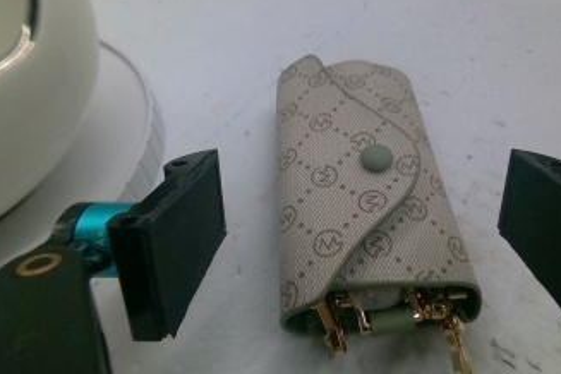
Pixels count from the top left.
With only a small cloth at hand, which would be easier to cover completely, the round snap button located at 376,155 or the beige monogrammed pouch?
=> The round snap button
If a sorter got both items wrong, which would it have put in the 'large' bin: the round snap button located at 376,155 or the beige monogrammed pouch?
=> The round snap button
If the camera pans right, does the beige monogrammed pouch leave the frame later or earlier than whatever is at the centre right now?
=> Later
